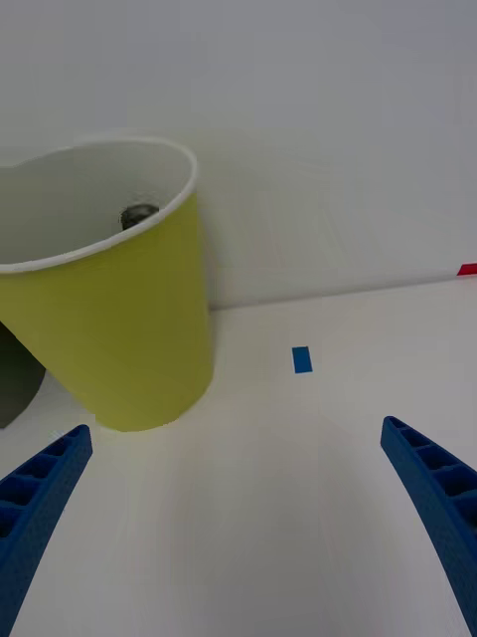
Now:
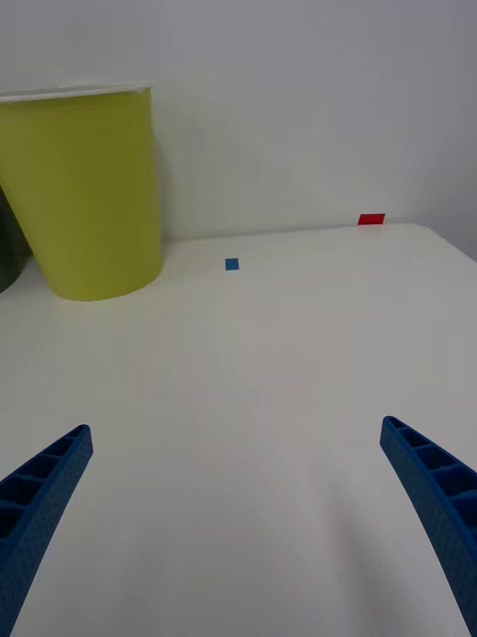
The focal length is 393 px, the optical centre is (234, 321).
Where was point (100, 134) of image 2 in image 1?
[132, 283]
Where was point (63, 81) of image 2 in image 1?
[71, 141]
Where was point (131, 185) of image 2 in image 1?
[177, 316]
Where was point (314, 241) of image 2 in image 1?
[403, 311]
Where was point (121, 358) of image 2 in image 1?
[182, 562]
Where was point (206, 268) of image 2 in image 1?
[270, 366]
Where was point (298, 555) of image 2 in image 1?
out of view
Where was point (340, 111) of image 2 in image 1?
[456, 147]
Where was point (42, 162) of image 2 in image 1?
[55, 326]
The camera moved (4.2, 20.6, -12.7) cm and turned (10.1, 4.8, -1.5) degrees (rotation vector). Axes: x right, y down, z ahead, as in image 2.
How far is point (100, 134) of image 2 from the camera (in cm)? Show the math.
Match in image 1: (132, 283)
Lens distortion: small
With the camera's turn undone = (132, 283) rotated by (-10.1, -4.8, 1.5) degrees = (96, 349)
Disparity in y = 349 - 134 = 215 px
Pixels from centre = 349 - 321 = 28 px
Depth = (focal length * move down - pixels from centre * move ahead) / disparity = (393 * 20.6 - 28 * (-12.7)) / 215 = (8095.8 - (-355.6)) / 215 = 8451.4 / 215 = 39.3 cm
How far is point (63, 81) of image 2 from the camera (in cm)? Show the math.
Match in image 1: (71, 141)
Lens distortion: small
With the camera's turn undone = (71, 141) rotated by (-10.1, -4.8, 1.5) degrees = (47, 210)
Disparity in y = 210 - 81 = 129 px
Pixels from centre = 210 - 321 = -111 px
Depth = (focal length * move down - pixels from centre * move ahead) / disparity = (393 * 20.6 - (-111) * (-12.7)) / 129 = (8095.8 - 1409.7) / 129 = 6686.1 / 129 = 51.8 cm
